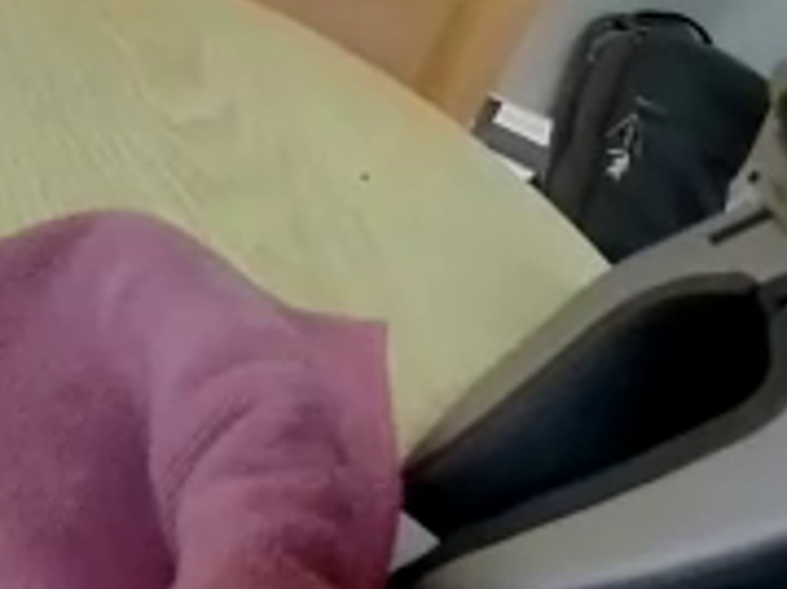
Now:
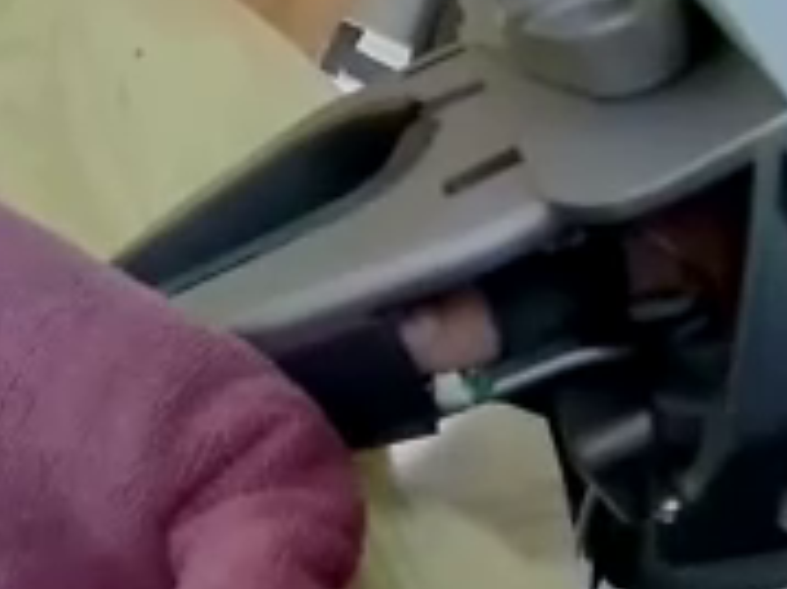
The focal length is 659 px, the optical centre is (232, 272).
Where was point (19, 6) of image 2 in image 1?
[243, 129]
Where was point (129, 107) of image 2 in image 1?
[372, 244]
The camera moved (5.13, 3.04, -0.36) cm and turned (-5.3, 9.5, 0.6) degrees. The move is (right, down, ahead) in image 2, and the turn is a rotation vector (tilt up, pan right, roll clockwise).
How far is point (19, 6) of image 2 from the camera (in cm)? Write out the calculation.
Same point in image 1: (243, 129)
Lens distortion: too large to triangulate
Depth by eye: about 26.8 cm
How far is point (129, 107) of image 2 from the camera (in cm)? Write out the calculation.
Same point in image 1: (372, 244)
Lens distortion: small
With the camera's turn undone = (372, 244) rotated by (5.3, -9.5, -0.6) degrees = (261, 183)
Shift in x = 261 - 129 = 132 px
Pixels from centre = 261 - 232 = 29 px
Depth = (focal length * move right - pixels from centre * move ahead) / shift = (659 * 5.13 - 29 * (-0.36)) / 132 = (3380.67 - (-10.44)) / 132 = 3391.11 / 132 = 25.7 cm
